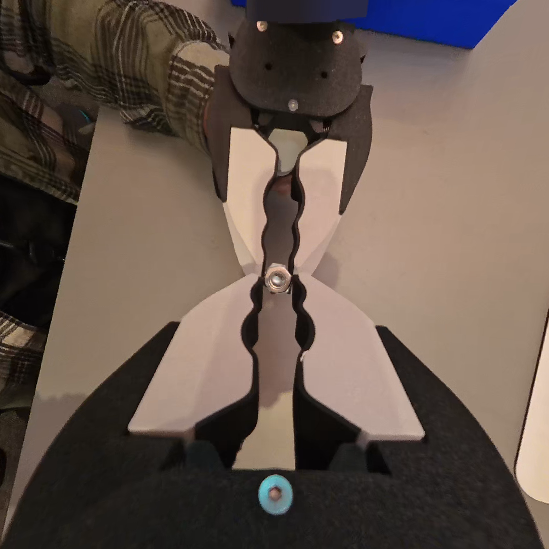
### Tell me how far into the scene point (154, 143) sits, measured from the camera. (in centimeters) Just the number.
33.3

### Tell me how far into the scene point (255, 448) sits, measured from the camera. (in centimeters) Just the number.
29.2

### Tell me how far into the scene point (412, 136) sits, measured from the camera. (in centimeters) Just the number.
31.4

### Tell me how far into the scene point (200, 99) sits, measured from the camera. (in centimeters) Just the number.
22.9

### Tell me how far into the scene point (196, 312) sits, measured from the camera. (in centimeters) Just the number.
9.9

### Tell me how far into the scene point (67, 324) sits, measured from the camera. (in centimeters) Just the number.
31.9

